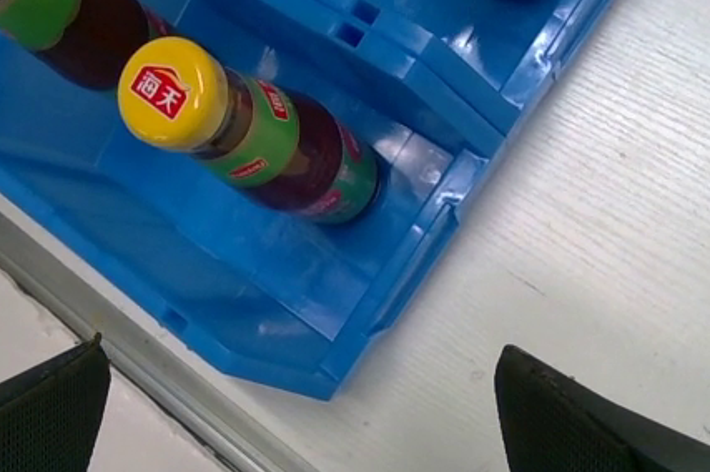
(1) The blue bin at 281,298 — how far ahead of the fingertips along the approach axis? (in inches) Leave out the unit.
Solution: 6.1
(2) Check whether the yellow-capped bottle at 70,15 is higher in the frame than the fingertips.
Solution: yes
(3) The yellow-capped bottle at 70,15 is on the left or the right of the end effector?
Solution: left
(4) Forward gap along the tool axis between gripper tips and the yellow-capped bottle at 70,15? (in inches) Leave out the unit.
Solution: 7.2
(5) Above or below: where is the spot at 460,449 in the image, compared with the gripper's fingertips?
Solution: below
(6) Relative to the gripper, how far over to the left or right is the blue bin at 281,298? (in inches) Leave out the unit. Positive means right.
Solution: -0.9
